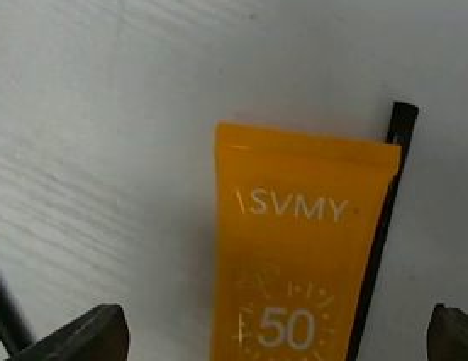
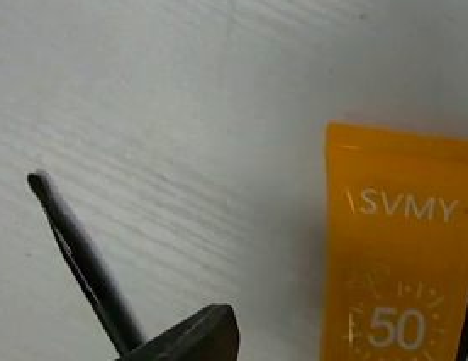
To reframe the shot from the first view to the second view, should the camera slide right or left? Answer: Left
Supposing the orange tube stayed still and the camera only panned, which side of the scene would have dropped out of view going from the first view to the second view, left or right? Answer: Right
